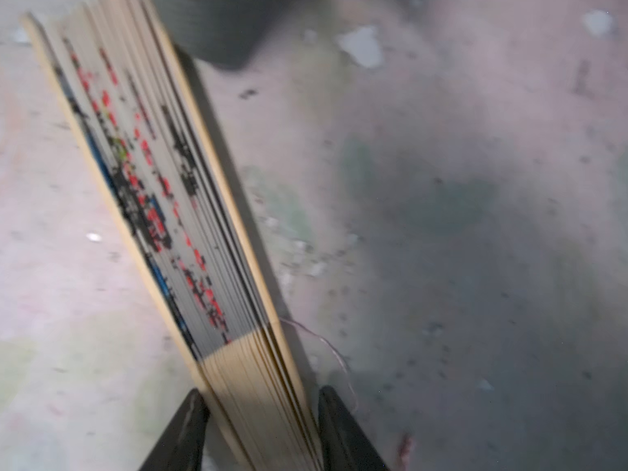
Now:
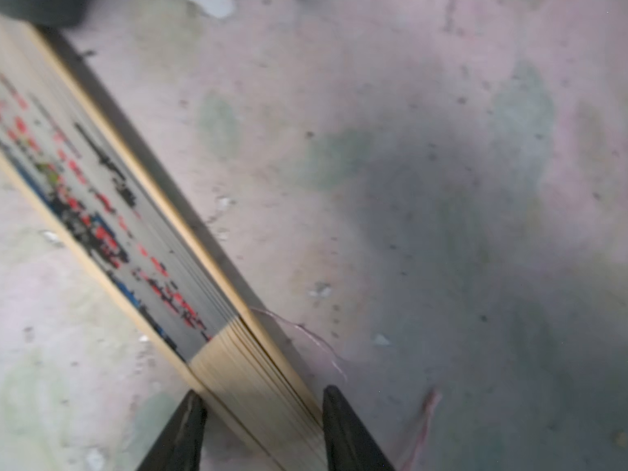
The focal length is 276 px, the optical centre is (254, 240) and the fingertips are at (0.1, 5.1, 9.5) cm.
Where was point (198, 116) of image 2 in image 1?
[339, 156]
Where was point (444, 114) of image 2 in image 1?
[566, 172]
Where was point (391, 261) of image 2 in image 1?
[502, 309]
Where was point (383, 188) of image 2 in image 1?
[501, 237]
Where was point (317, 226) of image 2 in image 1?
[436, 268]
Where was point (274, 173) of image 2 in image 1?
[402, 214]
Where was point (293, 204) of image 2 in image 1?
[417, 245]
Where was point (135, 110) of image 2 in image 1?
[283, 146]
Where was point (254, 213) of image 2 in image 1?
[379, 250]
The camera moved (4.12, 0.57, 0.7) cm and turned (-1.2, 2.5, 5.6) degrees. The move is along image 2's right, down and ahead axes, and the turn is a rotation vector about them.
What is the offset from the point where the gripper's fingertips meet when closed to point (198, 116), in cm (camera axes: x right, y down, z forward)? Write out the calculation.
Match in image 1: (339, 156)
Lens distortion: small
Corrected for the turn = (339, 156) rotated by (1.2, -2.5, -5.6) degrees = (318, 143)
Shift in x = 318 - 198 = 120 px
Pixels from centre = 318 - 254 = 64 px
Depth = (focal length * move right - pixels from centre * move ahead) / shift = (276 * 4.12 - 64 * 0.7) / 120 = (1137.12 - 44.8) / 120 = 1092.32 / 120 = 9.1 cm
Right of the camera ≈ -1.9 cm
Down from the camera ≈ -3.8 cm
From the fingertips = (right, down, depth) - fingertips = (-1.9, -3.8, 9.1) - (0.1, 5.1, 9.5) = (-2.0, -8.9, -0.4) cm
Is that point where the fingertips would close? no
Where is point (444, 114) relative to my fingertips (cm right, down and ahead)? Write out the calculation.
Match in image 1: (566, 172)
Lens distortion: small
Corrected for the turn = (566, 172) rotated by (1.2, -2.5, -5.6) degrees = (534, 141)
Shift in x = 534 - 444 = 90 px
Pixels from centre = 534 - 254 = 280 px
Depth = (focal length * move right - pixels from centre * move ahead) / shift = (276 * 4.12 - 280 * 0.7) / 90 = (1137.12 - 196) / 90 = 941.12 / 90 = 10.5 cm
Right of the camera ≈ 7.2 cm
Down from the camera ≈ -4.5 cm
From the fingertips = (right, down, depth) - fingertips = (7.2, -4.5, 10.5) - (0.1, 5.1, 9.5) = (7.1, -9.6, 1.0) cm
Is that point where the fingertips would close? no
